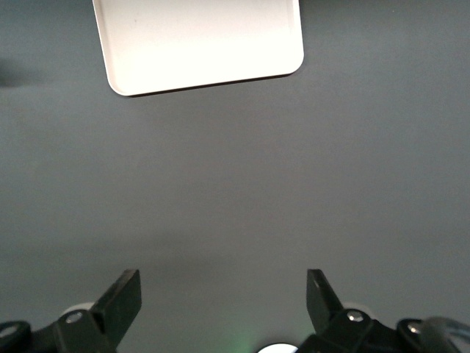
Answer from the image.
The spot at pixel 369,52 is 0.0cm above the work surface.
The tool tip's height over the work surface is 43.1cm.
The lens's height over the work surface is 57.6cm.
